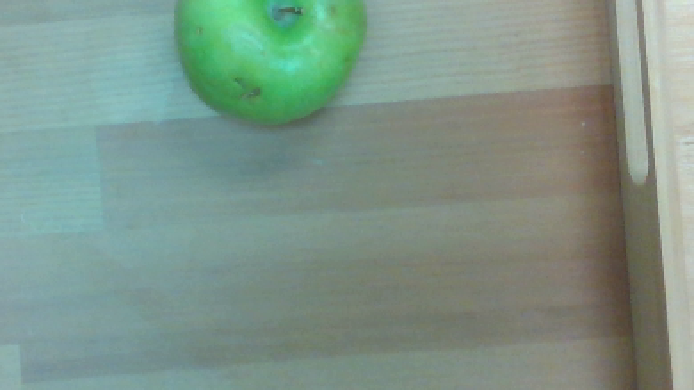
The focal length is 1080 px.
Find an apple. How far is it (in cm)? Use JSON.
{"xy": [271, 27], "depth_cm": 37.7}
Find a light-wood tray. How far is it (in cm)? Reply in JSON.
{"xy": [659, 107], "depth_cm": 37.4}
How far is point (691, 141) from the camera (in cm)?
41.5
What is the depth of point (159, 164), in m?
0.42
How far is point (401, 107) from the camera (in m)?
0.42
